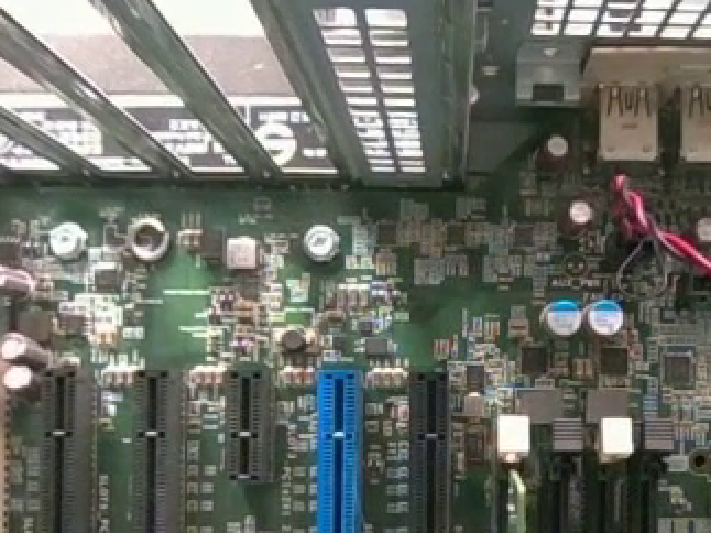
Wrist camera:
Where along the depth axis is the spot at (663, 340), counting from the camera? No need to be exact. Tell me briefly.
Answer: Depth: 20 centimetres.
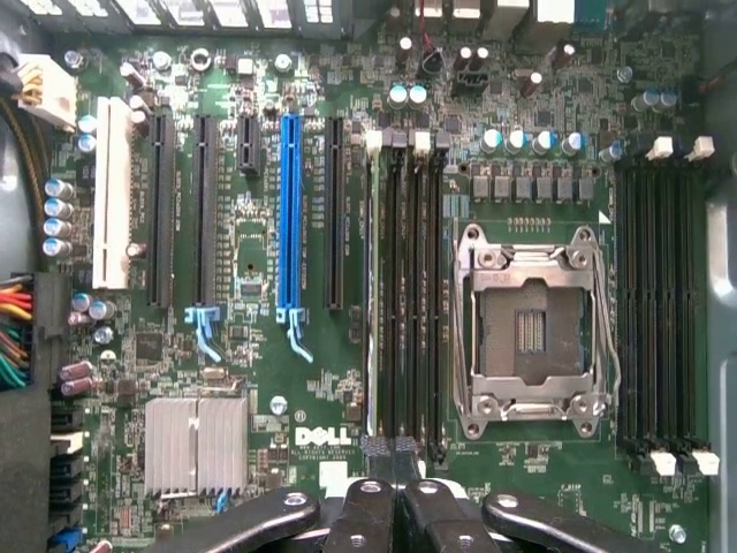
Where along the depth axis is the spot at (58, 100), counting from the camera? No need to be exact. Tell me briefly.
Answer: Depth: 20 centimetres.
